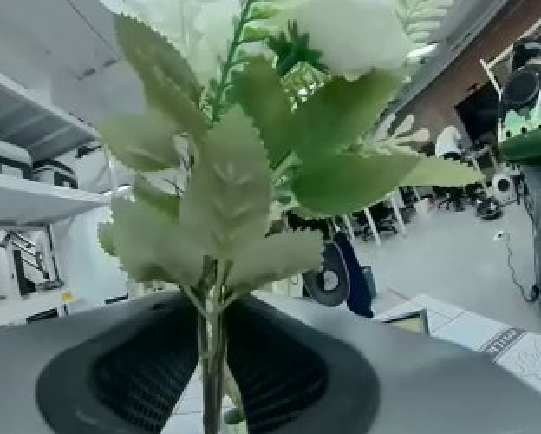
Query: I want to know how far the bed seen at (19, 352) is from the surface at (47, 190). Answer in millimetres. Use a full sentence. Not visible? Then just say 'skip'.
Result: skip
